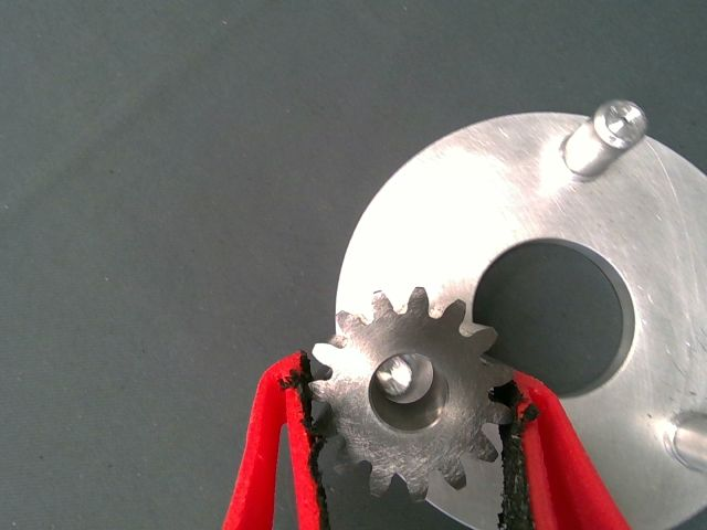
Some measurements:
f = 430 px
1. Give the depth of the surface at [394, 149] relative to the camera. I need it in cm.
It's roughly 14.9 cm from the lens.
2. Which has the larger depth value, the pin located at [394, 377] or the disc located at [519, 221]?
The disc sits farther back.
